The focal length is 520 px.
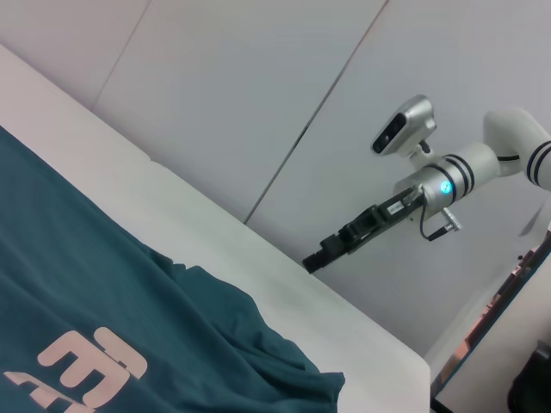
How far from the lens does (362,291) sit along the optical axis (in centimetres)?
90.4

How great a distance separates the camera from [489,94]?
32.65 inches

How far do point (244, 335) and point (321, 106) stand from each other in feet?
1.685

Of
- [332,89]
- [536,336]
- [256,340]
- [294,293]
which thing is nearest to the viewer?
[256,340]

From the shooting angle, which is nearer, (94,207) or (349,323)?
(94,207)

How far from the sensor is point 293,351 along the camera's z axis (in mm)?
535

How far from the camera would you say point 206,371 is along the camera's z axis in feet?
1.387

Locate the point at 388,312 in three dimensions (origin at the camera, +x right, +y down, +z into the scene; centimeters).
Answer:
(20.1, 17.4, 89.2)

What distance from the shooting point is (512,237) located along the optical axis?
0.833m

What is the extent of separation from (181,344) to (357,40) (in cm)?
63.5

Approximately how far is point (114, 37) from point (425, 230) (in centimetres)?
67.8

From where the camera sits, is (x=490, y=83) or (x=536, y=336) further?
(x=536, y=336)

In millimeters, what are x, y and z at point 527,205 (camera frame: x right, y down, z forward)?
(400, -8, 823)

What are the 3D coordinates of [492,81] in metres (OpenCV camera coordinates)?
(0.347, -0.201, 0.827)

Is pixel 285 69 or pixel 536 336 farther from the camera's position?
pixel 536 336

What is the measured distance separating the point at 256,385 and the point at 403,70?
0.610 m

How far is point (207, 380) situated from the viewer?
41.1 centimetres

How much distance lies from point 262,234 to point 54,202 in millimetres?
461

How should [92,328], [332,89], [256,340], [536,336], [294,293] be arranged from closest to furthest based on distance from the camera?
[92,328] < [256,340] < [294,293] < [332,89] < [536,336]

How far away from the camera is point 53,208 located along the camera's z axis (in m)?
0.531

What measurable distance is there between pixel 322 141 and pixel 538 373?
1.682m

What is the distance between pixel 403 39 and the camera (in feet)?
2.825

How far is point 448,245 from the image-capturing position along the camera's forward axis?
2.822 ft
